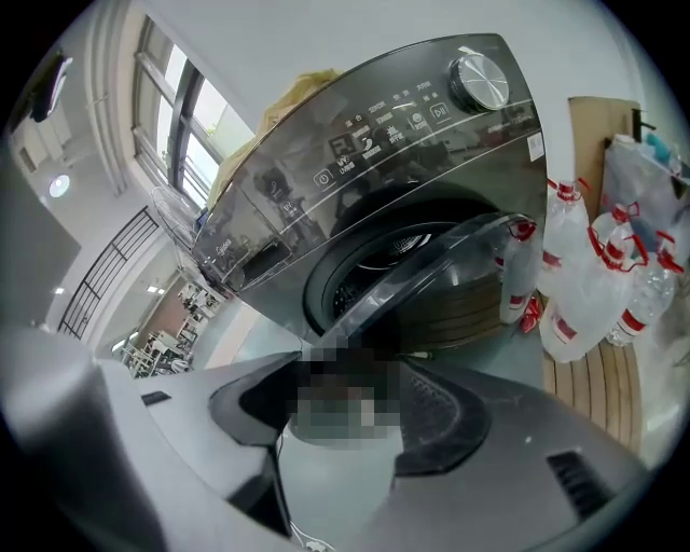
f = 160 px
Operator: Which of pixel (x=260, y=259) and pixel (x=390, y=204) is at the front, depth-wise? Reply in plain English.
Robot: Pixel (x=390, y=204) is in front.
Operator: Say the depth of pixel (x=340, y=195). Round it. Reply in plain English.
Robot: 17 cm or so.
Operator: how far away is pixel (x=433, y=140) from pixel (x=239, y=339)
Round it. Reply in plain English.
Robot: 259 cm or so.
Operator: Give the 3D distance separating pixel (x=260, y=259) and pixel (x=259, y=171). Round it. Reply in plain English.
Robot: Around 13 cm.
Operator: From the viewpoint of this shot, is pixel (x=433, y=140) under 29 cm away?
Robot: yep
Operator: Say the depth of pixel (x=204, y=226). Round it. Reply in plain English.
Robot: Its depth is about 20 cm.
